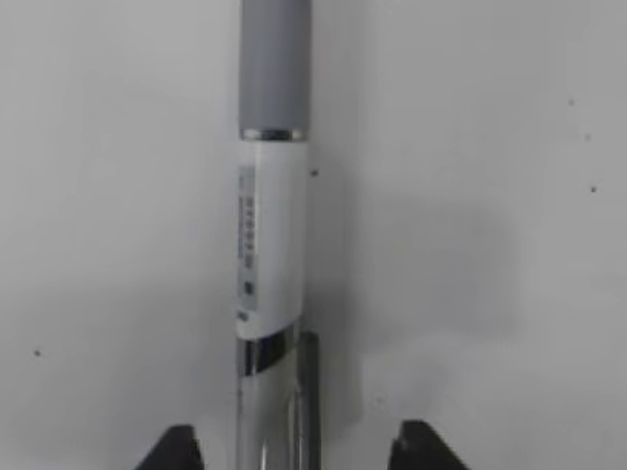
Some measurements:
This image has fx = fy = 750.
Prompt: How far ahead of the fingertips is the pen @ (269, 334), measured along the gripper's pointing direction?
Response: Around 14 millimeters to go.

